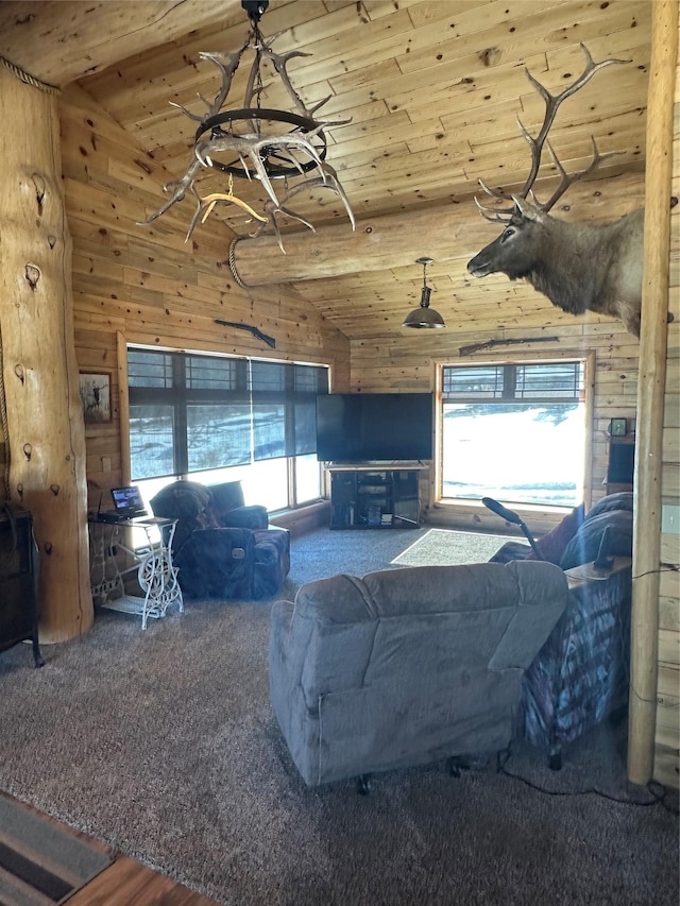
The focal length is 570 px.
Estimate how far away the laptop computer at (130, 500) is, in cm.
419.5
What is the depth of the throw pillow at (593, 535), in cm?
276.0
